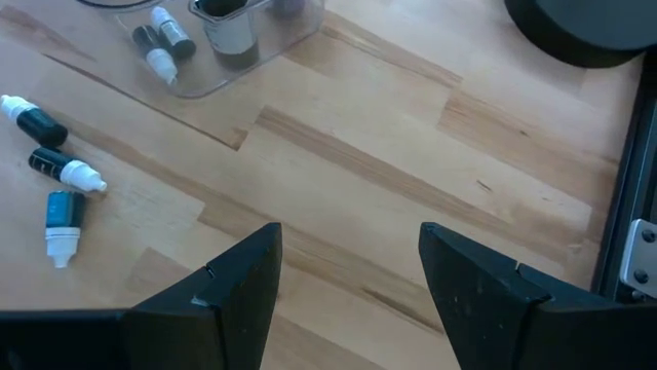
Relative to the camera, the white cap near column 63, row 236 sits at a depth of 21 cm.
